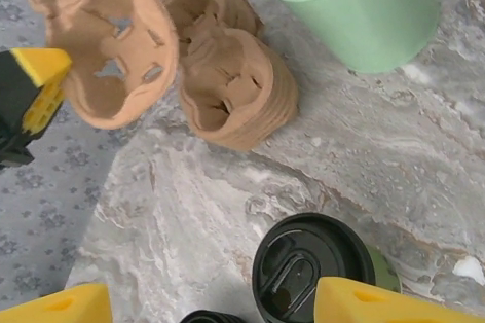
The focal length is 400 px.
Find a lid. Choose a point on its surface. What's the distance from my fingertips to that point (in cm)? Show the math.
Where the fingertips would meet: at (212, 298), depth ~ 9.3 cm
Lid: at (310, 246), depth ~ 26.6 cm
Ahead = object depth - fingertip depth = 26.6 - 9.3 = 17.3 cm
Right of the fingertips ~ 6.7 cm
Down from the fingertips ~ 3.1 cm
Distance = sqrt(ahead**2 + right**2 + down**2) = sqrt(17.3**2 + 6.7**2 + 3.1**2) = 18.8 cm
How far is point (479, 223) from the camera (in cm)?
30.9
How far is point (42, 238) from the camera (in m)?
0.694
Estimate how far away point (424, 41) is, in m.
0.376
